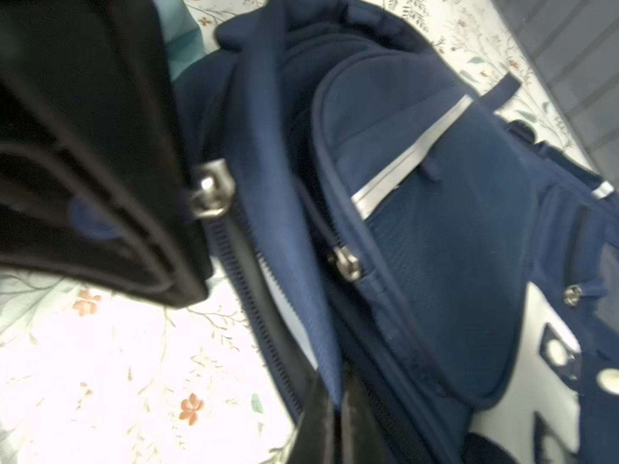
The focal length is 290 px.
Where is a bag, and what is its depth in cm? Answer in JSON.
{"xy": [472, 219], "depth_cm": 16.5}
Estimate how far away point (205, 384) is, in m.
0.18
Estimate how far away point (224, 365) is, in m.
0.18
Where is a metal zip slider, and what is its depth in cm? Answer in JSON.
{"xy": [213, 198], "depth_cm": 8.5}
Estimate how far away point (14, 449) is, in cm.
14.6
